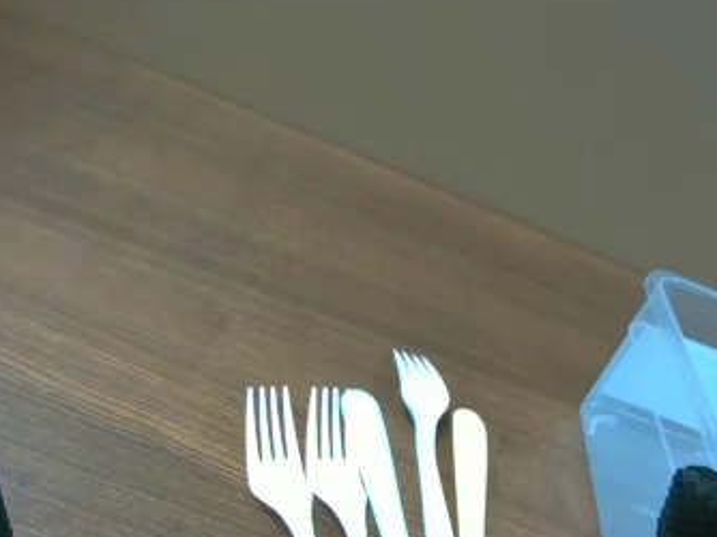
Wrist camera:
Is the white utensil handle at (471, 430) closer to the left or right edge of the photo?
Right

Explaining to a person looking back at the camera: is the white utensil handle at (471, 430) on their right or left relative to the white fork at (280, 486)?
Left

